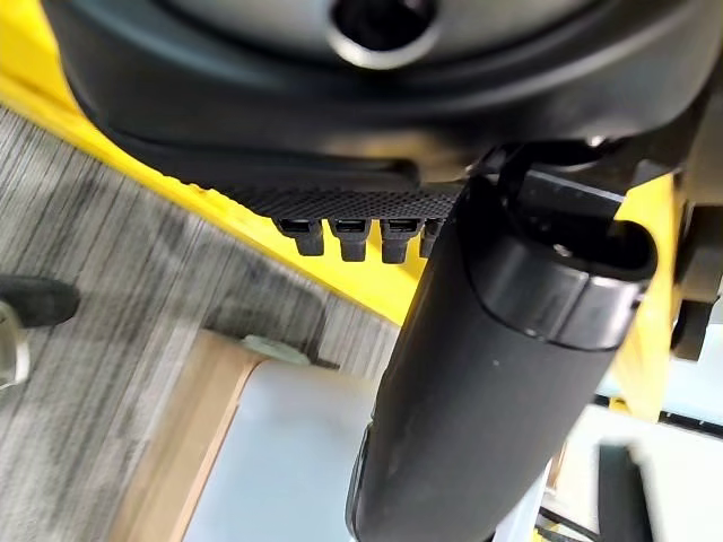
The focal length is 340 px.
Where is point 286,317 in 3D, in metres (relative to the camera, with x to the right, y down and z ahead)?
(-0.187, 0.071, 0.701)

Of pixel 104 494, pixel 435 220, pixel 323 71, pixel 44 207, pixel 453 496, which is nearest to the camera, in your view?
pixel 323 71

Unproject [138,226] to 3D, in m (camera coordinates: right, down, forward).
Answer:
(-0.353, -0.084, 0.506)

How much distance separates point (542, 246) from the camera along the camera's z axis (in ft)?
0.21

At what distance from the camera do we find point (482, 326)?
74 mm

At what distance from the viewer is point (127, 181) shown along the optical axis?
1.610 feet

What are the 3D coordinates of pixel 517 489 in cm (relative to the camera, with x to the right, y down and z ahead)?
(3.9, 5.7, 9.5)

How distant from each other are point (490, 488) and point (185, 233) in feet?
1.92

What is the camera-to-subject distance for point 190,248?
1.831 feet

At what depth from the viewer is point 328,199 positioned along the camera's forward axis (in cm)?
10.2

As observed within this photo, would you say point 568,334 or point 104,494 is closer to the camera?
point 568,334

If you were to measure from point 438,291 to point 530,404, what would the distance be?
1.31 inches

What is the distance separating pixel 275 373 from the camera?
477 mm

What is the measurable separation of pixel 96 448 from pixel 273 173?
2.109 feet

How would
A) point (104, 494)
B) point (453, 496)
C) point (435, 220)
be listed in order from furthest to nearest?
point (104, 494), point (435, 220), point (453, 496)

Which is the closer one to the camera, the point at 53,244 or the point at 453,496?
the point at 453,496

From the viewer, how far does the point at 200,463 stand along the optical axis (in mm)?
490

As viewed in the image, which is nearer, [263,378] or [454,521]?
[454,521]

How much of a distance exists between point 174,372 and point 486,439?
0.61 metres

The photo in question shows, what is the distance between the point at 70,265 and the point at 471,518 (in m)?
0.57

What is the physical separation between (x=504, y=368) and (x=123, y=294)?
0.59m

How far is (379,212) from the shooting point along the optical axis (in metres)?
0.11

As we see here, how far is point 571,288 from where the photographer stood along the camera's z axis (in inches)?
2.54
